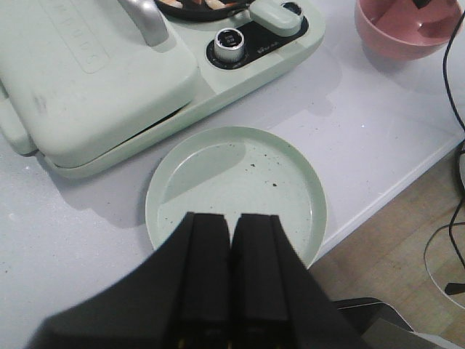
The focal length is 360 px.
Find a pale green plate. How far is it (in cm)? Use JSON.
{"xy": [233, 171], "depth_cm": 39.7}
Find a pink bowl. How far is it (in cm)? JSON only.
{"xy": [401, 32], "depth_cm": 49.0}
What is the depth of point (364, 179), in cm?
40.5
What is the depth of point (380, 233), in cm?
118.9
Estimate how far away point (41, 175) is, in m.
0.39
